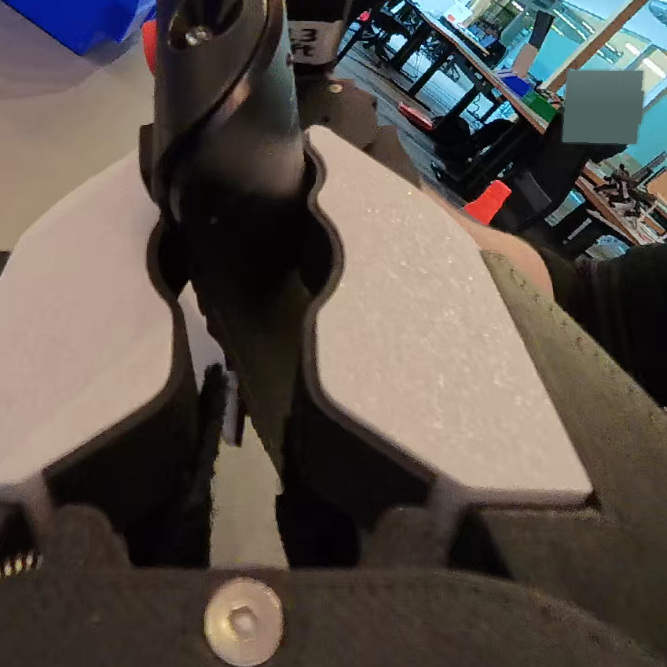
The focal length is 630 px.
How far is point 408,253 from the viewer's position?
0.094 m

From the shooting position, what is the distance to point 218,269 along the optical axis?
9.7cm

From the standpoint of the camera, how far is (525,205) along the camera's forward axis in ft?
9.141

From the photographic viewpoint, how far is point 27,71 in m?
0.330

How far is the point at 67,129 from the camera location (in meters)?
0.323

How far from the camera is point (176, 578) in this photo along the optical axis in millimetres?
57

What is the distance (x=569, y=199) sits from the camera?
3.780 metres

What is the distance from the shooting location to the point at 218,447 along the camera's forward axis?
0.258 metres
